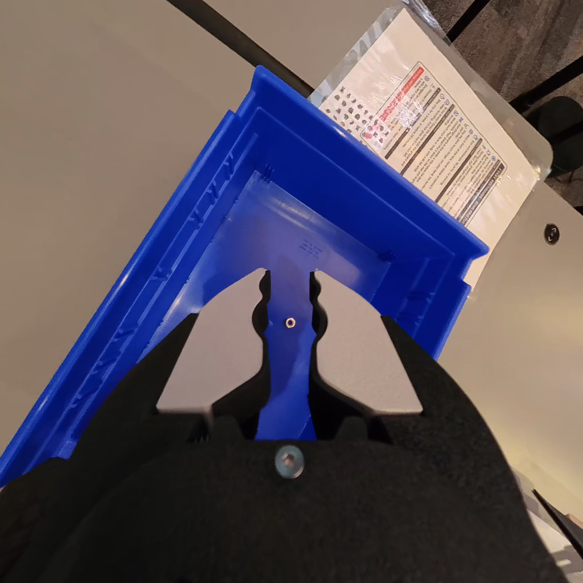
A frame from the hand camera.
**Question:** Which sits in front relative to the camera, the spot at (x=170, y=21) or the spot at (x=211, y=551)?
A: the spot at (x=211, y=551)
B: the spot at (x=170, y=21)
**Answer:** A

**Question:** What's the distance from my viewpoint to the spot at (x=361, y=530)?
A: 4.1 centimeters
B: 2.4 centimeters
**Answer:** A

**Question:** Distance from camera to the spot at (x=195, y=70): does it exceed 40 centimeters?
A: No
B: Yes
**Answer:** A

